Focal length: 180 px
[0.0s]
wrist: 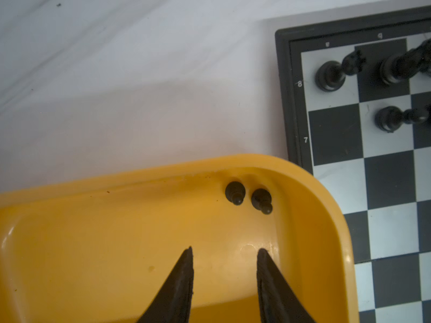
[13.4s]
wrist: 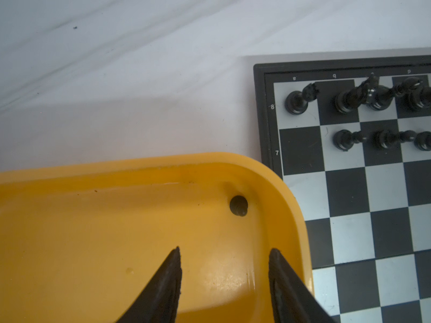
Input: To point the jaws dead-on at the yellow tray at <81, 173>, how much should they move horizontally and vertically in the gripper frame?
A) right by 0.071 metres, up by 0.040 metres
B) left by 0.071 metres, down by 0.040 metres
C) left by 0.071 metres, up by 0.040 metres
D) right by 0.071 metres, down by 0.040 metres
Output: C
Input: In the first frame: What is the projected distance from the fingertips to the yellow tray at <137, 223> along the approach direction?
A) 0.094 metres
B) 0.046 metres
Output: B
